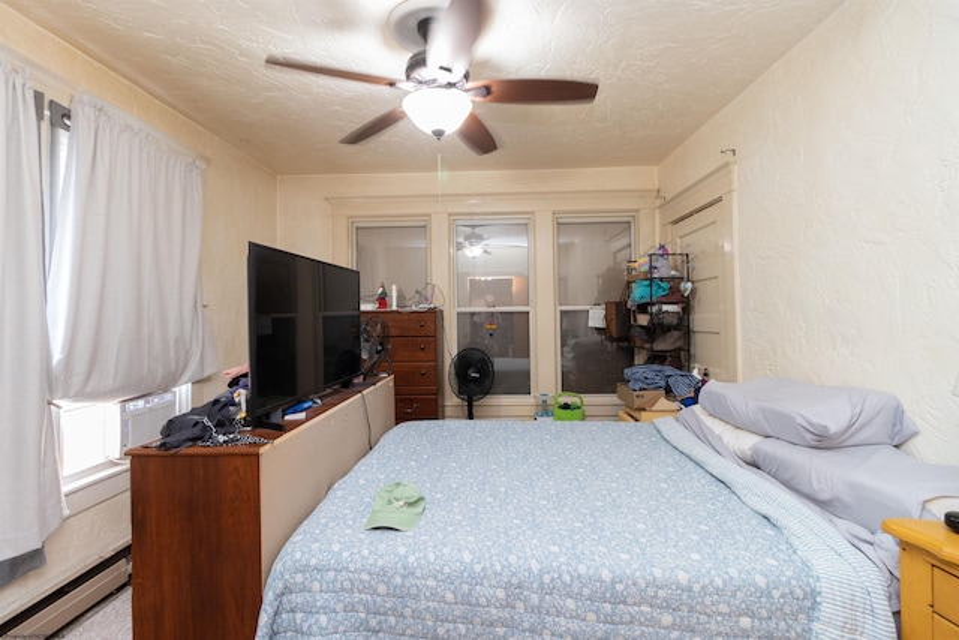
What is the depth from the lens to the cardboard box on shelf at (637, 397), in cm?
262.3
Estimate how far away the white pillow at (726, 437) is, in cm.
162.0
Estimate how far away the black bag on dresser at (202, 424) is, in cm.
127.7
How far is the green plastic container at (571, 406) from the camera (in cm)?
321.7
